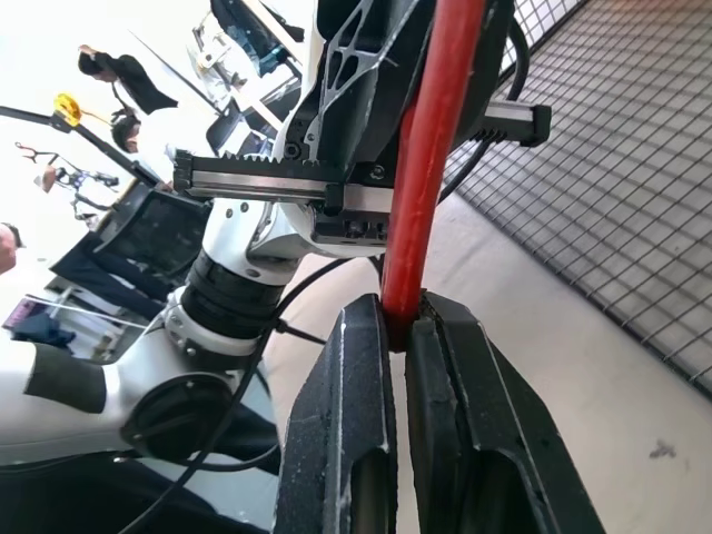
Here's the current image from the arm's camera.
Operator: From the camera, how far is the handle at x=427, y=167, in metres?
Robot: 0.070
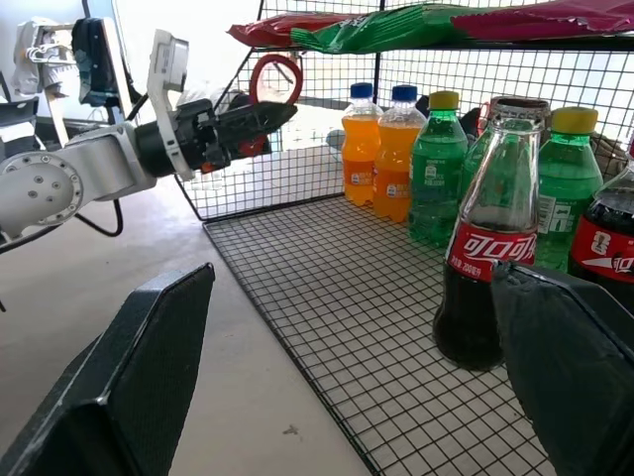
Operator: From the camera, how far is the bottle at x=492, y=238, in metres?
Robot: 0.241
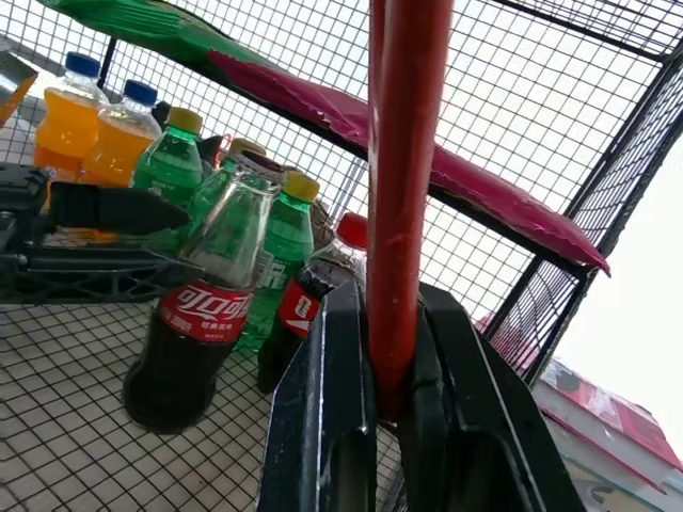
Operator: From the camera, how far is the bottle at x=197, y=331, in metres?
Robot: 0.240
